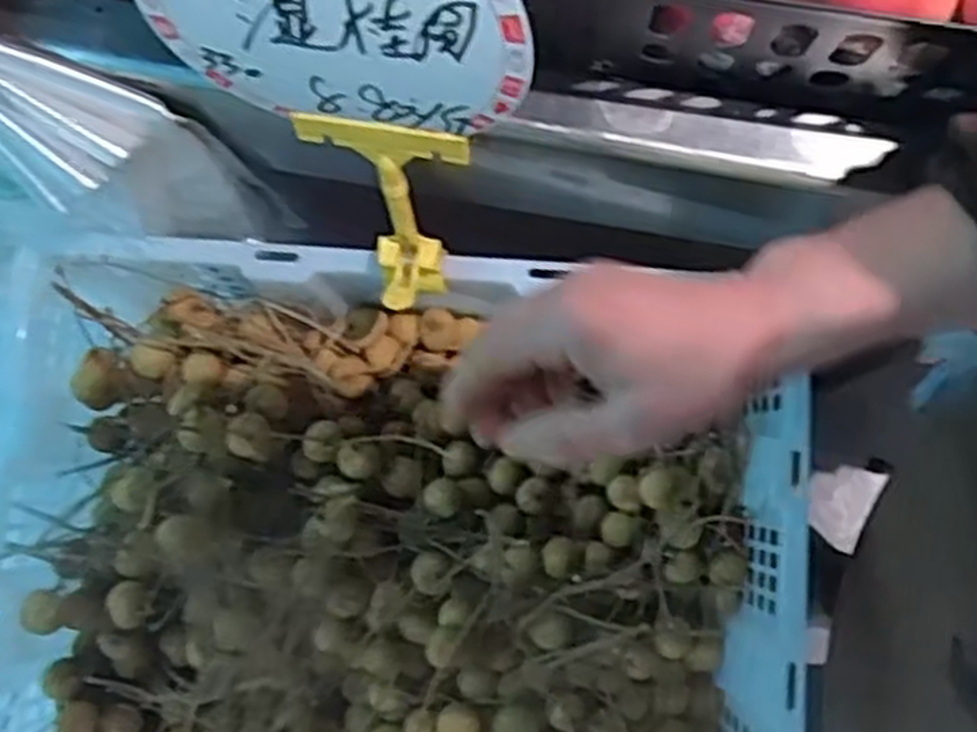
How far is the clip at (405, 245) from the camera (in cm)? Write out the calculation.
Edge pixels: (387, 124), (387, 309)
Actual size ≈ 9.9 cm
Size in pixels = 309 - 124 = 185 px
Focal length ≈ 1010 px
Depth = focal length × actual size / size in pixels = 1010 × 9.9 / 185 = 54.0 cm
